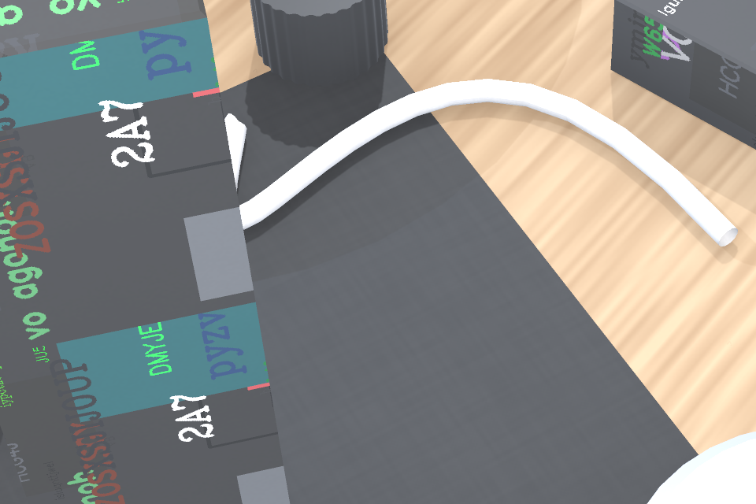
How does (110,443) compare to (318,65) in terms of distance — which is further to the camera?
(318,65)

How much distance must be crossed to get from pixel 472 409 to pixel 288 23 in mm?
118

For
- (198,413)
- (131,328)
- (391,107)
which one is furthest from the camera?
(391,107)

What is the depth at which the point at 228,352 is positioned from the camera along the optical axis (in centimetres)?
34.7

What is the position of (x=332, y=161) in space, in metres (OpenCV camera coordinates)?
(-0.012, -0.024, 0.534)

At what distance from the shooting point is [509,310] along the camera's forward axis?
507 mm

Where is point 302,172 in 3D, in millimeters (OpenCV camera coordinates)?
(-19, -20, 530)

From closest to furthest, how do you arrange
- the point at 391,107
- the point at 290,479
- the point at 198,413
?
the point at 198,413, the point at 290,479, the point at 391,107

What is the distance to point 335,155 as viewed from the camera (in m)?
0.534

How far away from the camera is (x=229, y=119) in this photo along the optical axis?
54.2 centimetres

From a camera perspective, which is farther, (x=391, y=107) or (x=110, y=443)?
(x=391, y=107)

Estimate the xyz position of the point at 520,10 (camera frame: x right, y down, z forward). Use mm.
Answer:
(40, -67, 569)

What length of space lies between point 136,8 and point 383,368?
225mm

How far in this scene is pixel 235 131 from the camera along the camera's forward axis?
540 millimetres

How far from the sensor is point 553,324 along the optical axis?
50.4cm

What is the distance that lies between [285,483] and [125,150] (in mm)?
101

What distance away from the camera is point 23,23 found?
0.934ft

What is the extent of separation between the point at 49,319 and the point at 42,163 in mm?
38

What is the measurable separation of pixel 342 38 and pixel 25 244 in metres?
0.241

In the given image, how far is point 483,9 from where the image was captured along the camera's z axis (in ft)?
1.871

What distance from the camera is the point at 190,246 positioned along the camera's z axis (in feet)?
1.058

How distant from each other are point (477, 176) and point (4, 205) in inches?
9.54

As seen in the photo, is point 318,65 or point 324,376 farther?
point 318,65
